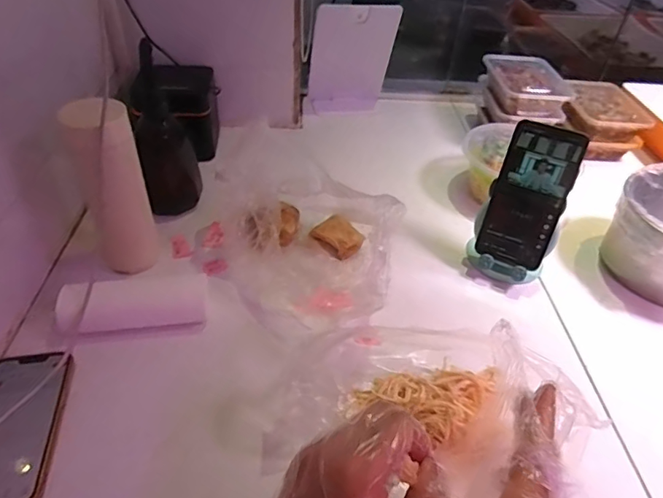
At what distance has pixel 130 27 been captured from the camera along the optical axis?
2.564 ft

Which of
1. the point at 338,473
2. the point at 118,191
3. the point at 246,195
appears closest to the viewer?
the point at 338,473

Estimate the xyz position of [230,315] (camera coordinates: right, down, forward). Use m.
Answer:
(-0.114, 0.075, 0.547)

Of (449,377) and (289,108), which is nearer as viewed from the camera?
(449,377)

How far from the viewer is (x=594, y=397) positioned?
1.597 feet

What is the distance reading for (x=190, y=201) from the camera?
68.4 centimetres

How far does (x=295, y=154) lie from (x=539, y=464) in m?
0.45

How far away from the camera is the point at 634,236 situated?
57.5 centimetres

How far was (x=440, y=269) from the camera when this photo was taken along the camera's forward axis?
2.000 ft

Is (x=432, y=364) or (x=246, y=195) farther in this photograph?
(x=246, y=195)

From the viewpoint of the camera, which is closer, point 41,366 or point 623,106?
point 41,366

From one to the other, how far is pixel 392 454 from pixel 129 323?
346mm

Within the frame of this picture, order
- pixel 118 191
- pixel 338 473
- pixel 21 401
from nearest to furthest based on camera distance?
pixel 338 473 → pixel 21 401 → pixel 118 191

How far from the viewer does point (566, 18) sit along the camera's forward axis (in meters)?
1.31

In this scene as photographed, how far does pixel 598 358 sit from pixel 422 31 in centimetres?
111.6

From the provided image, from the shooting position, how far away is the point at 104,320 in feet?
1.64

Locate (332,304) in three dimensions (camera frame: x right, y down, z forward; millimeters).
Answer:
(2, 62, 552)

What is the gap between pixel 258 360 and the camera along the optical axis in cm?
49.1

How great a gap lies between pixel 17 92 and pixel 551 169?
679 mm

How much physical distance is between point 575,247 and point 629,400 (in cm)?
24.1

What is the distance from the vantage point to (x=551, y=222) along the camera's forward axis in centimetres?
56.1

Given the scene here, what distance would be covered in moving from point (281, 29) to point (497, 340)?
65.9cm

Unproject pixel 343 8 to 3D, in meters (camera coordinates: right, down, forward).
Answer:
(0.021, -0.408, 0.825)
